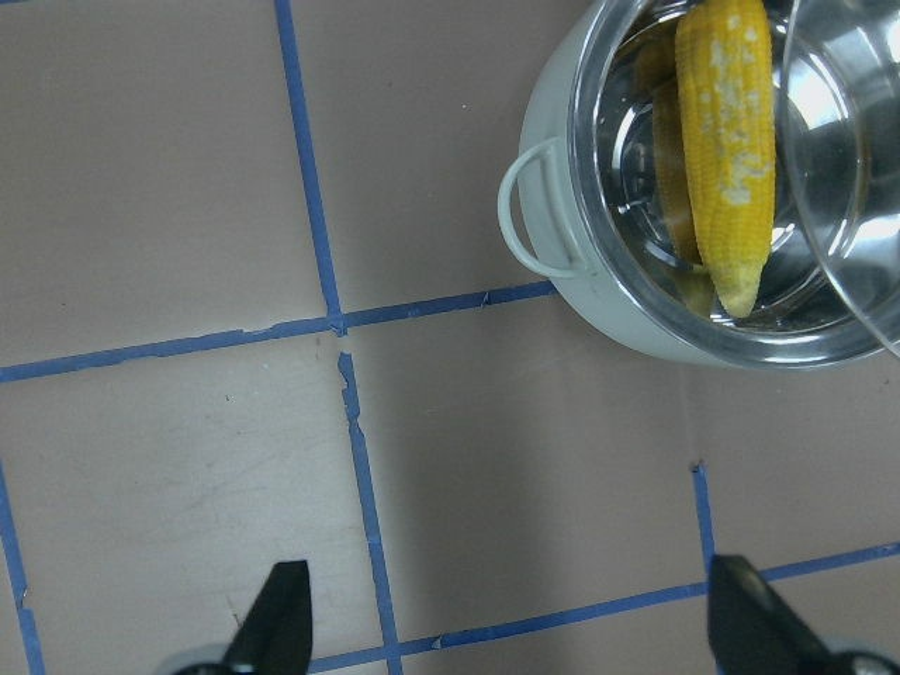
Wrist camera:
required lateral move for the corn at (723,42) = right
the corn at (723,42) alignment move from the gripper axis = right by 13 cm and up by 20 cm
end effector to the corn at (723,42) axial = 22 cm
